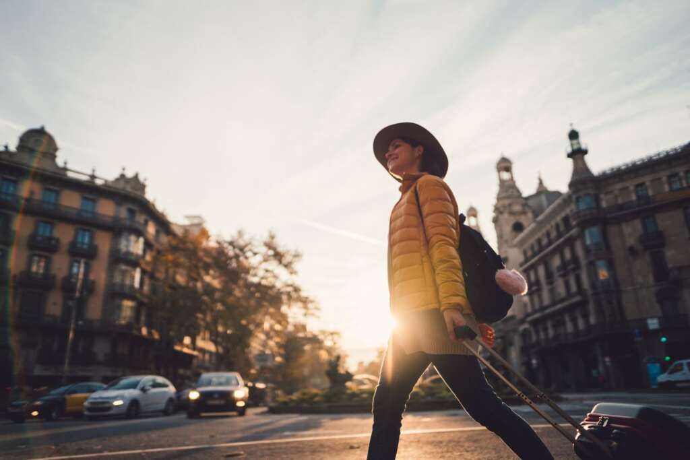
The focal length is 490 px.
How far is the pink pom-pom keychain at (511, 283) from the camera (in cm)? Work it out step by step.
Edges: (495, 281), (527, 281)
Physical size ≈ 16.1 cm
Size in the image = 527 − 495 = 32 px
Distance from the camera = focal length × physical size ÷ size in the image = 490 × 16.1 ÷ 32 = 246.5 cm
